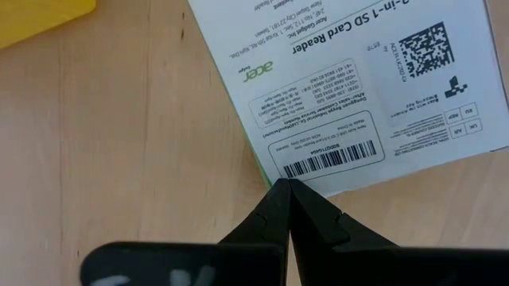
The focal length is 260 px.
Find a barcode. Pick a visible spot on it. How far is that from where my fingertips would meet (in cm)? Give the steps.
Where the fingertips would meet: pixel (280, 190), depth ≈ 11.0 cm
Barcode: pixel (359, 151), depth ≈ 10.2 cm
Forward = object depth - fingertip depth = 10.2 - 11.0 = -0.8 cm
Right of the fingertips ≈ 3.1 cm
Down from the fingertips ≈ -1.7 cm
Straight-line distance = √(forward² + right² + down²) = √((-0.8)² + 3.1² + (-1.7)²) = 3.6 cm
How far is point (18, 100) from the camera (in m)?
0.125
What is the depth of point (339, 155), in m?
0.104
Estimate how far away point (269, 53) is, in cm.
10.1
